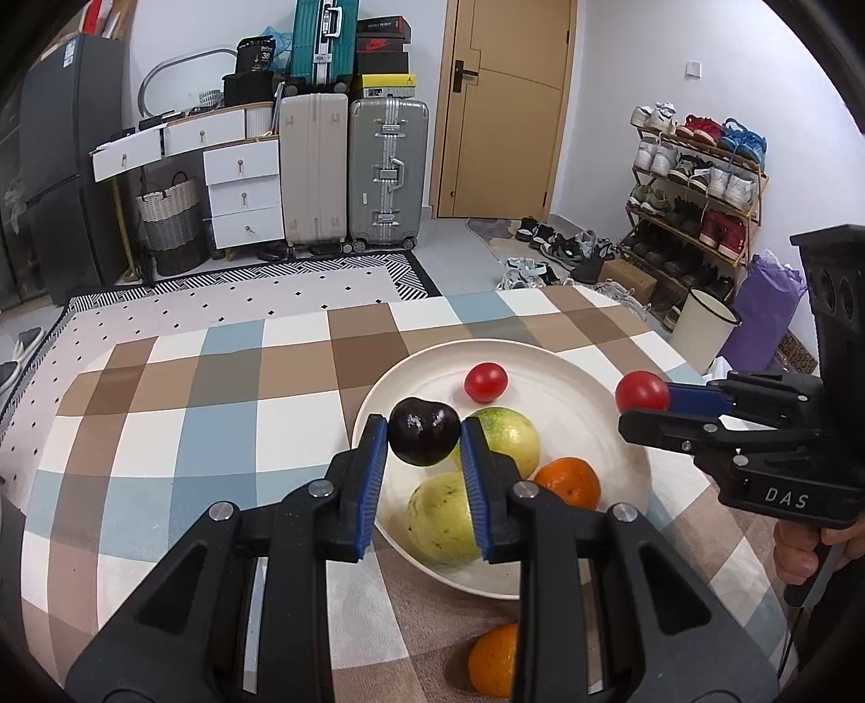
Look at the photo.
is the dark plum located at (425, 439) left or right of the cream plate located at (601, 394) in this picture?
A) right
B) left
B) left
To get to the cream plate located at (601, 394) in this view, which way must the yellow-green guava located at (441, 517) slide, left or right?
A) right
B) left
A) right
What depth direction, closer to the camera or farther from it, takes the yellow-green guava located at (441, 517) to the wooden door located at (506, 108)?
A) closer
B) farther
B) farther
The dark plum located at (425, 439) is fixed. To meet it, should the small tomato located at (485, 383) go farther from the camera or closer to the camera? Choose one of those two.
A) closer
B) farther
A) closer
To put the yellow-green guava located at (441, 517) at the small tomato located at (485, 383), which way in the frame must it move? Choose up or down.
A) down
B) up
B) up
